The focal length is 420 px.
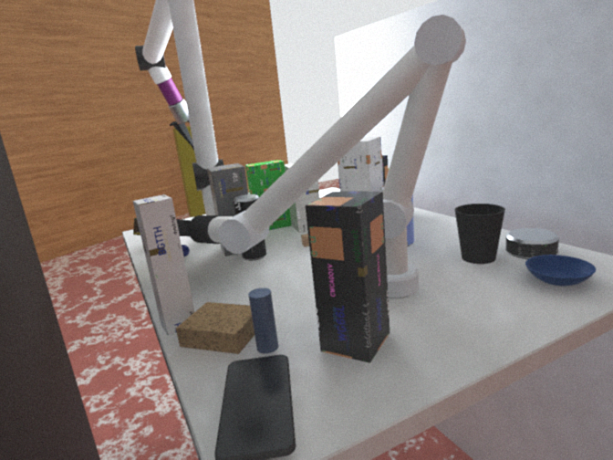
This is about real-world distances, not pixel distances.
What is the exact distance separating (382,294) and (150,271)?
1.090ft

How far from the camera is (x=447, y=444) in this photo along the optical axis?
1.339m

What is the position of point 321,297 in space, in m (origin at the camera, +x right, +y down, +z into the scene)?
(0.018, 0.083, 0.510)

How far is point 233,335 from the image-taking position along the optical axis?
1.782 feet

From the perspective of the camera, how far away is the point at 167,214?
583 mm

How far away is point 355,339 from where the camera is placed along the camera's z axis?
504mm

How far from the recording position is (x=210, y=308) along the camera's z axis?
2.041 ft

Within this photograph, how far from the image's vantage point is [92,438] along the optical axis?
4.308 ft

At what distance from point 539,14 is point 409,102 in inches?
17.90

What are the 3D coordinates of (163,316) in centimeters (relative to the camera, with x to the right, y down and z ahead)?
(-20.8, 12.6, 60.7)

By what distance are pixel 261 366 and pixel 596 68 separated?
763mm

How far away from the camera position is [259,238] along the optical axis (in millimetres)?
675

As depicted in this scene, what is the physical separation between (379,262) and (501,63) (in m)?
0.651

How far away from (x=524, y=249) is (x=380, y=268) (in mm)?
371

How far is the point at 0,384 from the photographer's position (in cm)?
61.7

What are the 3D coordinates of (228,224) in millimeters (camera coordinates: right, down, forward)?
(-122, -9, 652)

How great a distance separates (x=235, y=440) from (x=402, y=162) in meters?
0.412

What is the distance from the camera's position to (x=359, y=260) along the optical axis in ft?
1.534
